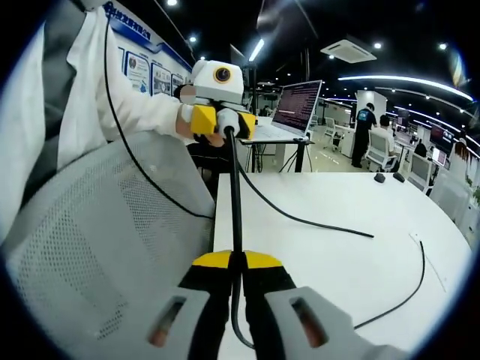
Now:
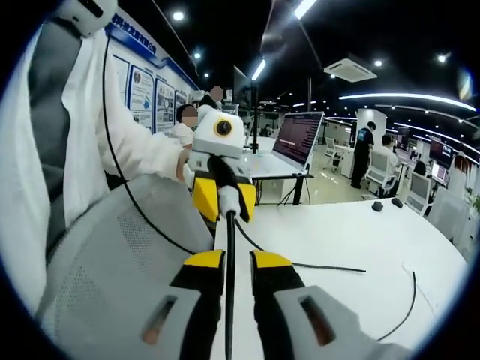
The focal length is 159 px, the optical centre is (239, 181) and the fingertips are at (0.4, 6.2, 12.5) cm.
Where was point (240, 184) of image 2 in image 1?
[240, 112]
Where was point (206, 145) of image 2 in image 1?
[206, 91]
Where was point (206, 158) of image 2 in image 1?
[206, 102]
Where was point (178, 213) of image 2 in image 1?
[179, 173]
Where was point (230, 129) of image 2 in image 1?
[229, 76]
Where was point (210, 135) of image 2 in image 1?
[209, 81]
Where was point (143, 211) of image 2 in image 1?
[142, 167]
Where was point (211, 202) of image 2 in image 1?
[209, 117]
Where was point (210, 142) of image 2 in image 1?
[209, 88]
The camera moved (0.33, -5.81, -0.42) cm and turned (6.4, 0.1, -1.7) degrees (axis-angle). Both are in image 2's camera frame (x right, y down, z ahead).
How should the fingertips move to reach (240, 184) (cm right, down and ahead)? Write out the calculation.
Match in image 1: (240, 112)
Lens distortion: too large to triangulate
Depth ≈ 18.9 cm
Right of the camera = (x - centre x) * depth / focal length = (240 - 239) * 18.9 / 159 = 0.1 cm
Down from the camera = (y - centre y) * depth / focal length = (184 - 181) * 18.9 / 159 = 0.4 cm
Offset = (right, down, depth) - fingertips = (0.1, 0.4, 18.9) - (0.4, 6.2, 12.5) = (-0.3, -5.8, 6.4) cm
Would the fingertips close on that exact spot? no
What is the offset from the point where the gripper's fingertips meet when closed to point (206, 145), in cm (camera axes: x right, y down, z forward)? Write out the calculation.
Match in image 1: (206, 91)
Lens distortion: too large to triangulate
Depth ≈ 22.0 cm
Right of the camera ≈ -4.7 cm
Down from the camera ≈ -5.1 cm
Offset = (right, down, depth) - fingertips = (-4.7, -5.1, 22.0) - (0.4, 6.2, 12.5) = (-5.1, -11.3, 9.5) cm
Would the fingertips close on that exact spot? no
